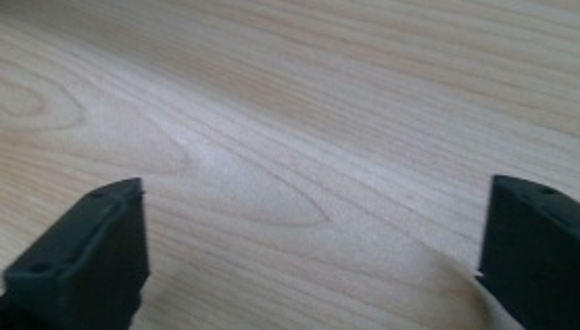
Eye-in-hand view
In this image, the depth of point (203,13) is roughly 16 centimeters.
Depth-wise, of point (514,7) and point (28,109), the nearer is point (28,109).
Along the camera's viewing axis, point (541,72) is 15 centimeters out.
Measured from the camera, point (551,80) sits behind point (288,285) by 4 centimeters.
